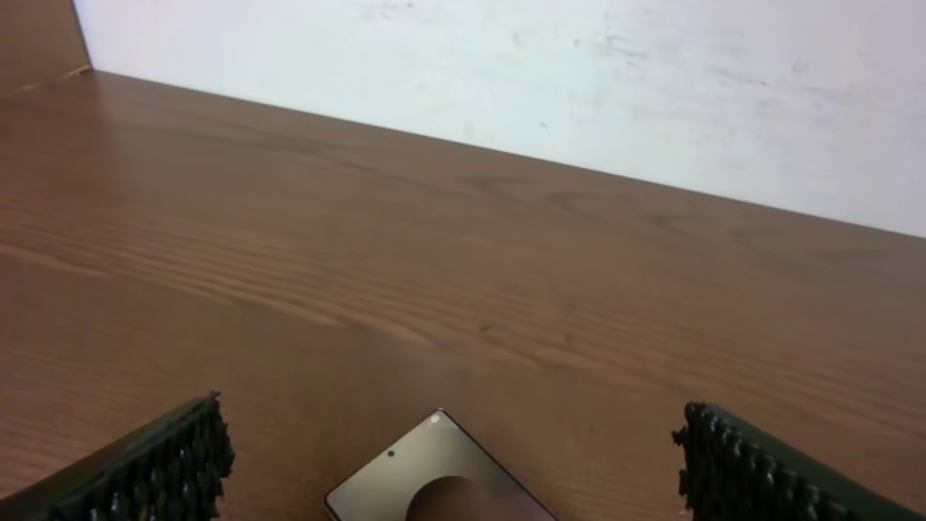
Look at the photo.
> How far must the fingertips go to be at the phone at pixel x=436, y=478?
156 millimetres
